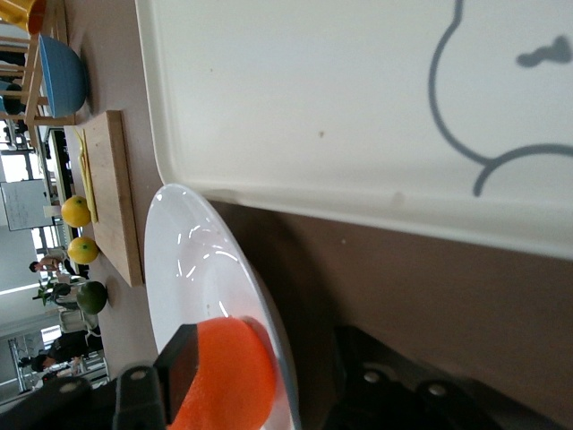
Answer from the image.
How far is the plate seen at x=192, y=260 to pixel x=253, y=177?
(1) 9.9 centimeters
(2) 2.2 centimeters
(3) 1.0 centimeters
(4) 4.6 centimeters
(1)
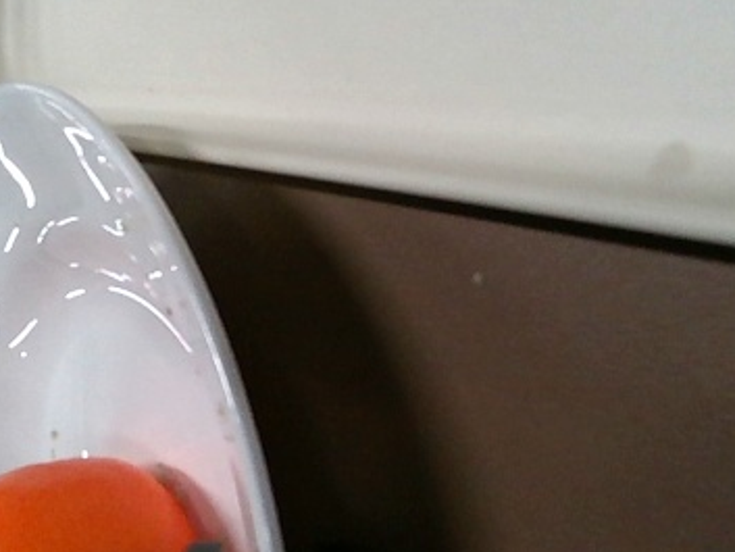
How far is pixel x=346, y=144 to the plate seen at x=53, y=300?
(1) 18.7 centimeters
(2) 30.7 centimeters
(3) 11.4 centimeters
(3)
